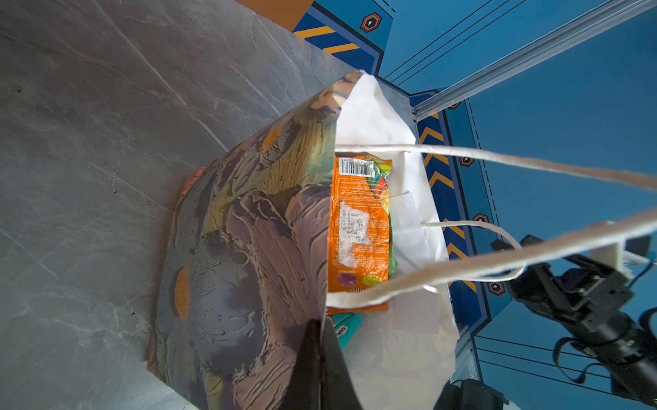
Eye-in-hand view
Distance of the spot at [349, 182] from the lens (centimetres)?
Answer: Approximately 21.9 centimetres.
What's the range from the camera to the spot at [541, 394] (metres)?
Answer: Approximately 0.652 metres.
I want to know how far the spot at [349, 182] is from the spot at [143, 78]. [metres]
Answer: Approximately 0.297 metres.
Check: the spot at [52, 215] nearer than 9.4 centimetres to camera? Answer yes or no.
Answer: No.
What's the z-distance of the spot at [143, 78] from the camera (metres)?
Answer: Approximately 0.297 metres.
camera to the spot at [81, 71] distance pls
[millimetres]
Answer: Approximately 259 millimetres.
